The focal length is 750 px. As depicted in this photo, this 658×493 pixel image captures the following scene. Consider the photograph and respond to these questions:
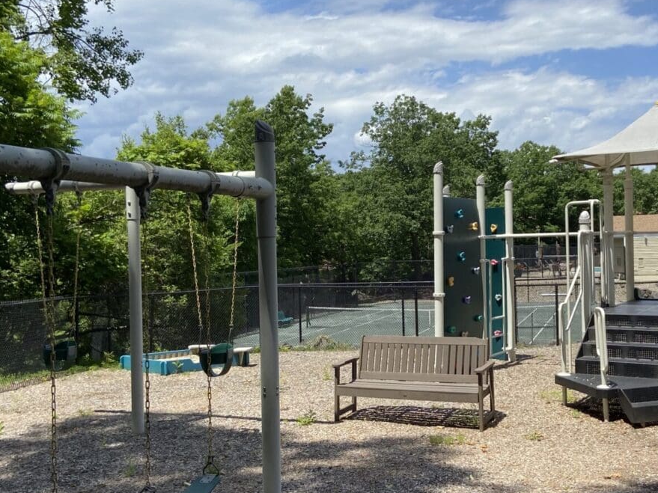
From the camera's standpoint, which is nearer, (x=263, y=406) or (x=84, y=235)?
(x=263, y=406)

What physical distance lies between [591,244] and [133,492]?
6165mm

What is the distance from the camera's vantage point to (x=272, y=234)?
16.8ft

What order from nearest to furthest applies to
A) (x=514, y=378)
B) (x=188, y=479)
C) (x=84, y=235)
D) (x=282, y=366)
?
(x=188, y=479) < (x=514, y=378) < (x=282, y=366) < (x=84, y=235)

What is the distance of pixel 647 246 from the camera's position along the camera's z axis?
23.4 meters

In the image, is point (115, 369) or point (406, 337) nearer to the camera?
point (406, 337)

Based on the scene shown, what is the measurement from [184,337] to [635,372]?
1083 cm

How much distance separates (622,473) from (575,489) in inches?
24.5

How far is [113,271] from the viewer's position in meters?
16.4

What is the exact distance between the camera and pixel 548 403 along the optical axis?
8.90m

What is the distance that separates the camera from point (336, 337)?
19342 millimetres

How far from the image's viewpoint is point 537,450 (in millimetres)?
6907

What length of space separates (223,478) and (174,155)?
41.1 ft

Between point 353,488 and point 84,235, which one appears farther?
point 84,235

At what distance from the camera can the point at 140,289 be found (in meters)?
8.07

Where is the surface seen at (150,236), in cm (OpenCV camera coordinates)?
(-400, -24, 1737)

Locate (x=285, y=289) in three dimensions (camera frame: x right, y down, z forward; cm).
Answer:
(-110, 110, 1950)

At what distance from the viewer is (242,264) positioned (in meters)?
23.1

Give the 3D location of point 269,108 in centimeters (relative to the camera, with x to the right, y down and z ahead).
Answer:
(-296, -695, 3798)

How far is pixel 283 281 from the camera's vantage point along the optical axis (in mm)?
25087

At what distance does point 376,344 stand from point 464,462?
2407mm

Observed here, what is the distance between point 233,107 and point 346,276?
11.2m

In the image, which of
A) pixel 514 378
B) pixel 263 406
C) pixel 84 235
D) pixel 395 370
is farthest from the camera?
pixel 84 235
